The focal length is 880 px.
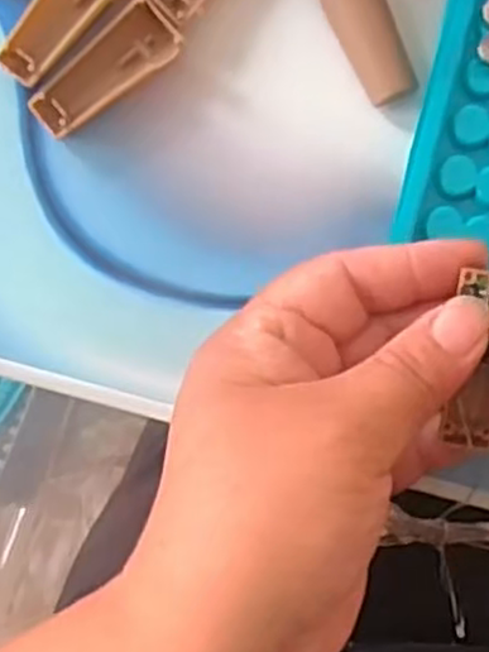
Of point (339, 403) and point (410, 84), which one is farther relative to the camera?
point (410, 84)

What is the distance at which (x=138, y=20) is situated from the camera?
0.912ft

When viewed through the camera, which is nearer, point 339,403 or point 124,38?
point 339,403

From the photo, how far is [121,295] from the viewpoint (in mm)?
284

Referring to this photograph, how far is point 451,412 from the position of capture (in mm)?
250

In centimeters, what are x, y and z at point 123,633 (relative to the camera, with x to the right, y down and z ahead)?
(-2.9, 7.3, 20.5)

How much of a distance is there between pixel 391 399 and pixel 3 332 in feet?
0.446

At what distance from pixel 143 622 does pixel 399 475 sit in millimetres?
93

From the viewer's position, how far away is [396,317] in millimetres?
249

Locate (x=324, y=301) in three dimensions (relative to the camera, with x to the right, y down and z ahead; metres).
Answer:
(0.022, -0.007, 0.239)

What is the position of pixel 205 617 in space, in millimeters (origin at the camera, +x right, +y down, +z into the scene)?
(-9, 66, 197)

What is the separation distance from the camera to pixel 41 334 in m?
0.287

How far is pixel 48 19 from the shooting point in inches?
10.85

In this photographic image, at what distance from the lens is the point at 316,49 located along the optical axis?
28.3 centimetres

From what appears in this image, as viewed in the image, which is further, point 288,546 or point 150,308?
point 150,308

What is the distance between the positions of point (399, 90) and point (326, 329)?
0.089 m

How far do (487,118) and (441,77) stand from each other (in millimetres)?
18

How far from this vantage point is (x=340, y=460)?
203 millimetres

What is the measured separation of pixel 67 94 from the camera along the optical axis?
0.276 m

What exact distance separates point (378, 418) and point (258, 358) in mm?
35

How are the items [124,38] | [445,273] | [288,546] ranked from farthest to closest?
1. [124,38]
2. [445,273]
3. [288,546]

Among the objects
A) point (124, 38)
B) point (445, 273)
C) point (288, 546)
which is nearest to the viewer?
point (288, 546)
